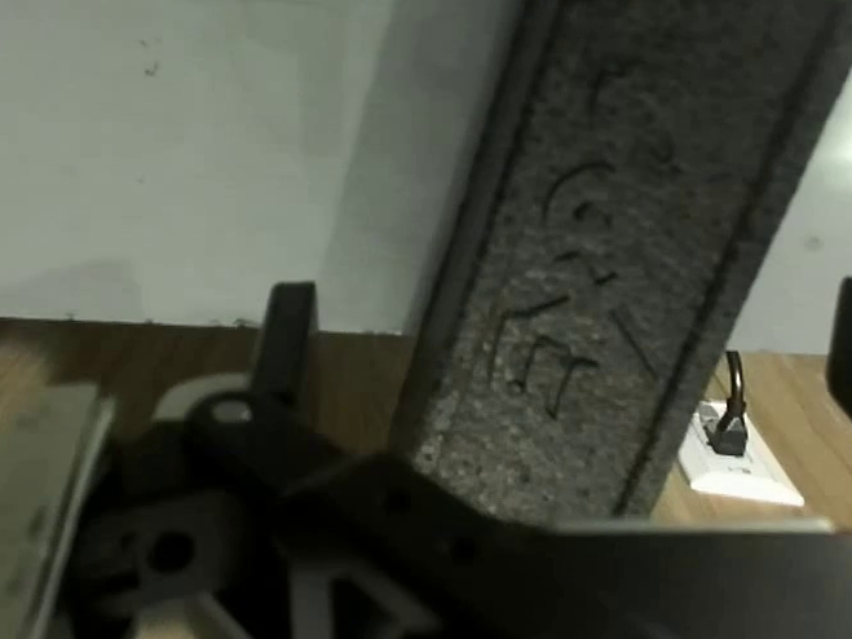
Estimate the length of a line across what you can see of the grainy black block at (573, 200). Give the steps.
Actual span ~ 5.5 cm
Endpoints: (474, 163), (757, 269)
Span in the image = sqrt((757 - 474)**2 + (269 - 163)**2) = 302 px
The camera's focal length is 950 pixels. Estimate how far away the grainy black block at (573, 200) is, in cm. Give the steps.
Depth = focal length * actual span / span in the image = 950 * 5.5 / 302 = 17.3 cm
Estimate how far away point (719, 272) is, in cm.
17.4
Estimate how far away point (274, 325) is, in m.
0.14
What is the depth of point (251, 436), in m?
0.11
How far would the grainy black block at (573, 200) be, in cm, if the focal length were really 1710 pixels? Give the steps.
Depth = focal length * actual span / span in the image = 1710 * 5.5 / 302 = 31.1 cm
